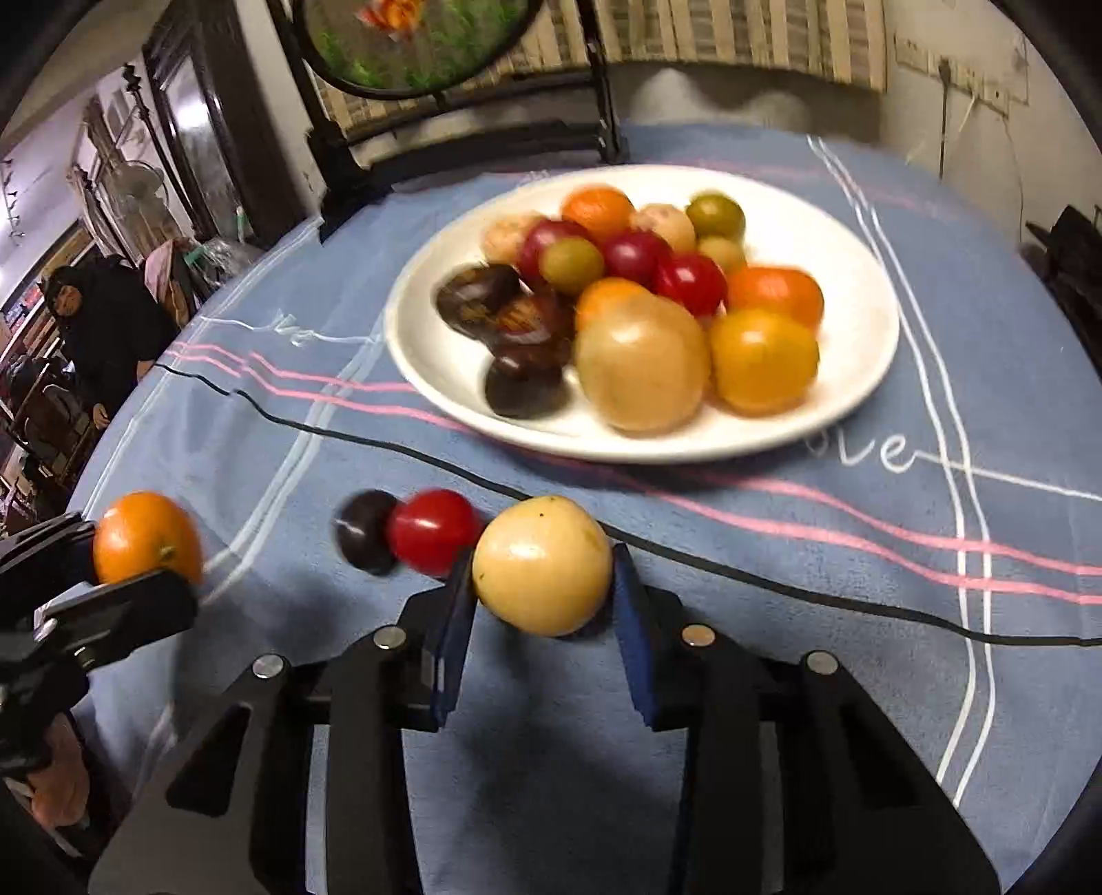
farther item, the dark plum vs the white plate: The dark plum
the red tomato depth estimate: 12.7 cm
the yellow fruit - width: 3.7 cm
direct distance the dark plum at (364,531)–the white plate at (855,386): 17.4 cm
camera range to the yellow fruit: 10.1 cm
